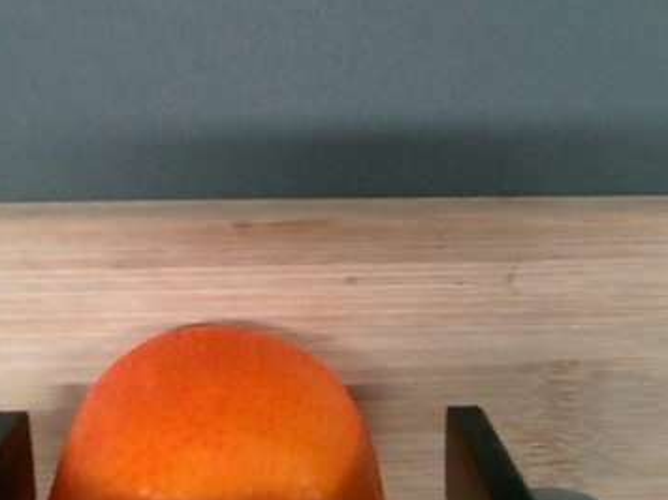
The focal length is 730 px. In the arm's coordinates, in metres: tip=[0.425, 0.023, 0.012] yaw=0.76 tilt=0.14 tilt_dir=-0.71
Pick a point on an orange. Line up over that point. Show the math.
Orange: pixel (217, 495)
Spot straight below the gripper: (246, 409)
Offset right in the picture ≈ -0.001 m
Offset up in the picture ≈ 0.019 m (measured parallel to the ground, though from here the point appears below the landing spot)
Picture right, in the arm's axes = (cos(yaw), sin(yaw)) = (cos(0.76), sin(0.76)) = (0.725, 0.689)
Picture up, in the arm's axes = (-sin(yaw), cos(yaw)) = (-0.689, 0.725)
Move = offset right × picture right + offset up × picture up = -0.001 × (0.725, 0.689) + 0.019 × (-0.689, 0.725) = (-0.014, 0.013) m
Goal = tip + move = (0.425, 0.023) + (-0.014, 0.013) = (0.411, 0.036) m
Length of the move = √((-0.014)² + 0.013²) = 0.019 m
Lined up already (within 0.02 m)? 0.019 < 0.02, so yes
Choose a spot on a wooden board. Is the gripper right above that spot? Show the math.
Wooden board: pixel (618, 329)
Spot straight below the gripper: (246, 409)
Offset right in the picture ≈ 0.086 m
Offset up in the picture ≈ 0.026 m
Picture right, in the arm's axes = (cos(yaw), sin(yaw)) = (cos(0.76), sin(0.76)) = (0.725, 0.689)
Picture up, in the arm's axes = (-sin(yaw), cos(yaw)) = (-0.689, 0.725)
Move = offset right × picture right + offset up × picture up = 0.086 × (0.725, 0.689) + 0.026 × (-0.689, 0.725) = (0.044, 0.078) m
Goal = tip + move = (0.425, 0.023) + (0.044, 0.078) = (0.469, 0.101) m
Length of the move = √(0.044² + 0.078²) = 0.090 m
Lined up (within 0.02 m)? 0.090 ≥ 0.02, so no
